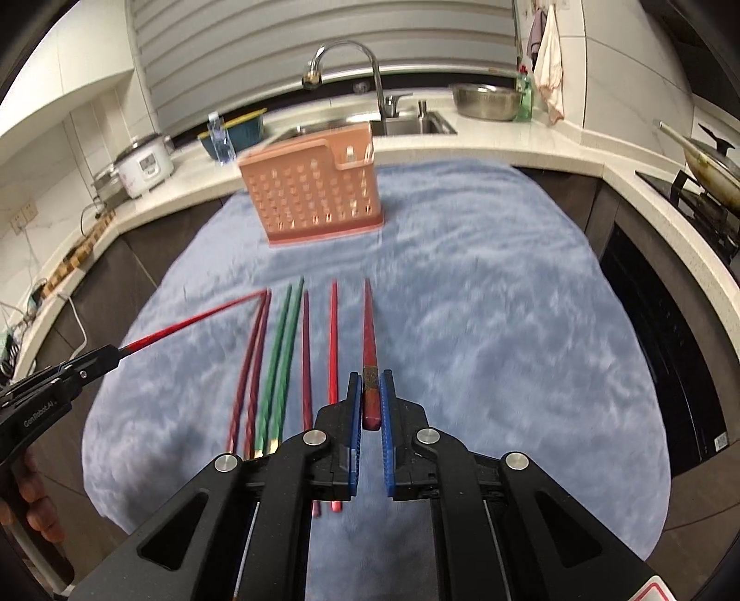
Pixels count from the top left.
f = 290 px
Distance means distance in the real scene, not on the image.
[INFO] the spot at pixel (284,428) to the spot at pixel (420,280) straight line: 206 millimetres
[INFO] viewer distance to the spot at pixel (418,285): 308 millimetres
[INFO] viewer distance to the spot at pixel (570,198): 572 millimetres
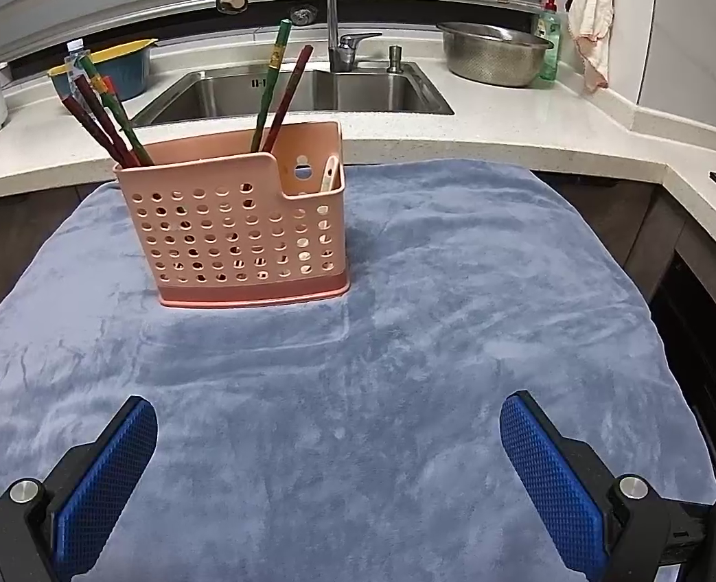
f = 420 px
[INFO] the spot at pixel (607,263) to the spot at pixel (428,399) straight line: 303 millimetres
[INFO] viewer distance to the spot at pixel (607,263): 440 millimetres
[INFO] viewer distance to the spot at pixel (77,176): 555 millimetres
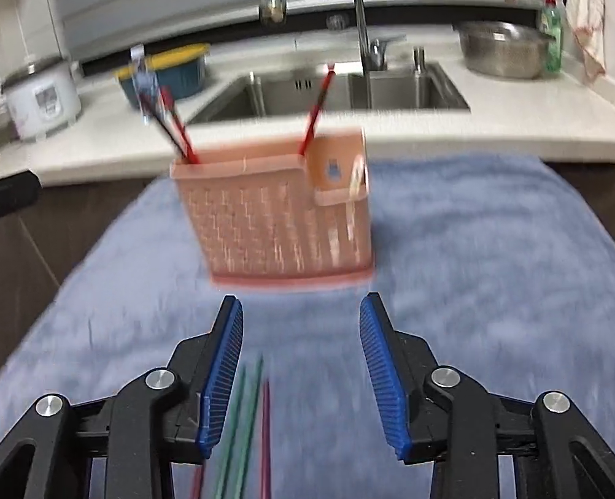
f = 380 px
[INFO] the spot at pixel (430,3) to the spot at pixel (569,224) straight line: 844 millimetres
[INFO] viewer distance to the spot at pixel (569,224): 406 millimetres
[INFO] viewer distance to the spot at pixel (62,117): 940 millimetres
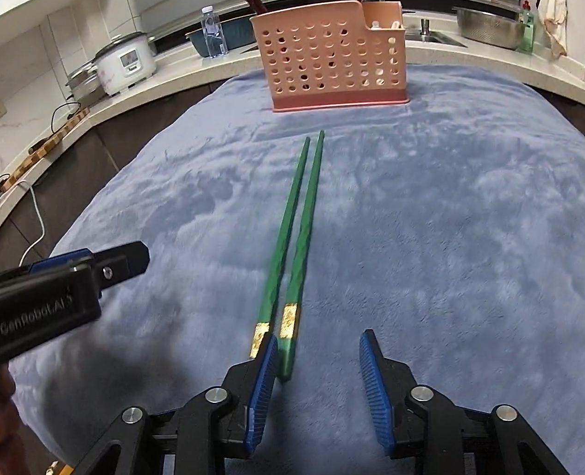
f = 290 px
[INFO] the spot at pixel (345,179) to the spot at pixel (360,192) straight line: 21 millimetres
[INFO] viewer distance to the spot at pixel (312,132): 293 millimetres
[INFO] viewer distance to the spot at pixel (345,179): 221 millimetres
